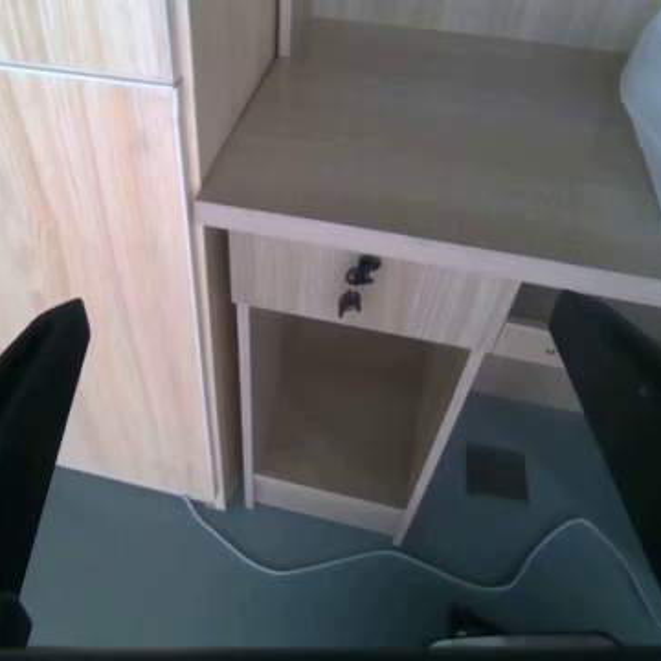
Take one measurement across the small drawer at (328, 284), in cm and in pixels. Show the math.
Physical size ≈ 28.7 cm
Edges: (232, 267), (505, 317)
Size in pixels = √((505 − 232)² + (317 − 267)²) = 278 px
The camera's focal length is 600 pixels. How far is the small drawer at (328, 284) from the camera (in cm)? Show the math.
Distance from the camera = focal length × physical size / size in pixels = 600 × 28.7 / 278 = 61.9 cm
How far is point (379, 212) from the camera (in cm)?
57.7
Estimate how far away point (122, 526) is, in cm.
109.4
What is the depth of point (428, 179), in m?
0.613
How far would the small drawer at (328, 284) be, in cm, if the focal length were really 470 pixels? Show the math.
Distance from the camera = focal length × physical size / size in pixels = 470 × 28.7 / 278 = 48.5 cm
